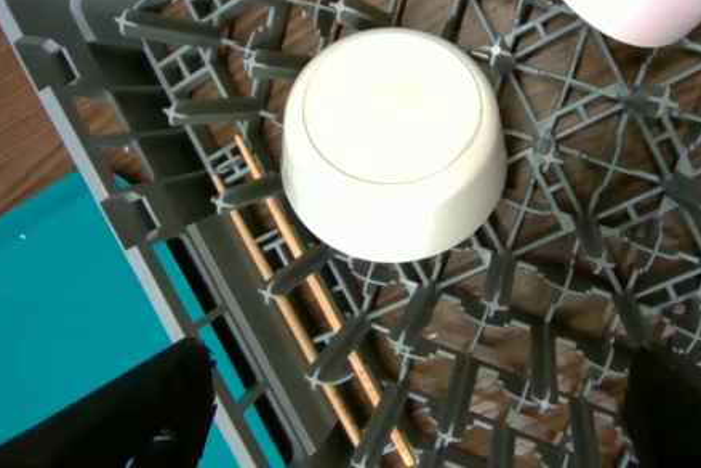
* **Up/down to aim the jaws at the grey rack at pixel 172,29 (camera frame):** up
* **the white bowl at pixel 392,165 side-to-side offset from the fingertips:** 0.011 meters to the left
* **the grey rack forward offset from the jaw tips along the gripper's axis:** 0.229 meters
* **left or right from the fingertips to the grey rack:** left
